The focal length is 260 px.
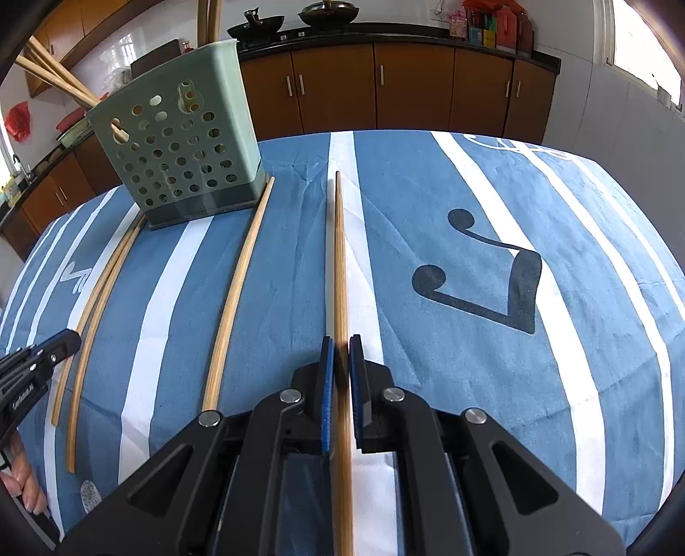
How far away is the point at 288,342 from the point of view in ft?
0.445

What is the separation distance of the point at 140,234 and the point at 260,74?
1151 mm

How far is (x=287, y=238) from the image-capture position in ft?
0.610

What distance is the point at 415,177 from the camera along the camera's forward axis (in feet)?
0.745

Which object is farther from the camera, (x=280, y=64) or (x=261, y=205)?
(x=280, y=64)

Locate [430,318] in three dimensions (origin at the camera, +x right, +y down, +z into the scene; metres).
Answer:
(0.048, 0.022, 0.138)

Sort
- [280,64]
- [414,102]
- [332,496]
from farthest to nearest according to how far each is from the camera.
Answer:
1. [414,102]
2. [280,64]
3. [332,496]

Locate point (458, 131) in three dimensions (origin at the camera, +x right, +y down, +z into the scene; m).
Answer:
(0.657, -0.828, 1.226)

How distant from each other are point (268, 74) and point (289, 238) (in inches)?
47.77

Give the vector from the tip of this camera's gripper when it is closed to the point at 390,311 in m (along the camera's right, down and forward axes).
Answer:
(0.025, -0.018, 0.014)

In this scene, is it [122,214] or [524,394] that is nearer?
[524,394]

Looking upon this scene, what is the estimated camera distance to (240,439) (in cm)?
6.2

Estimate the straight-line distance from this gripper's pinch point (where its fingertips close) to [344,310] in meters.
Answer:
0.023

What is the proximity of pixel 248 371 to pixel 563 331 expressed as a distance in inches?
7.46

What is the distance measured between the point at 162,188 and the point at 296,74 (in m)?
1.153

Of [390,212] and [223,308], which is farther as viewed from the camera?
[390,212]

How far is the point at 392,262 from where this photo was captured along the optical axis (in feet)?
0.539

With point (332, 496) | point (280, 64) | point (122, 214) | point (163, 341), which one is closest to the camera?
point (332, 496)

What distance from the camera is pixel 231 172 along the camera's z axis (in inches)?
7.39

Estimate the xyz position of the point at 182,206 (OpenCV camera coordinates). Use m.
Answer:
(-0.146, -0.065, 0.203)

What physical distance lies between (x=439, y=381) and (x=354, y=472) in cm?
5.9

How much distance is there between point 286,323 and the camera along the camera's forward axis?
143 mm

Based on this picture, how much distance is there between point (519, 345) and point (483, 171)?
0.639ft

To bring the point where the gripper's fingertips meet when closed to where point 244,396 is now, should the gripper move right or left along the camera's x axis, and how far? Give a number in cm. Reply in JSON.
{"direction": "left", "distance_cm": 5.1}

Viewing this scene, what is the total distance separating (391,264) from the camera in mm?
163

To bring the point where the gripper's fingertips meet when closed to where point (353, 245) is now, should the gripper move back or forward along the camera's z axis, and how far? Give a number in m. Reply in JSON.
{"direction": "forward", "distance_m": 0.047}

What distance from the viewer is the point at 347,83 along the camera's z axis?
1009 mm
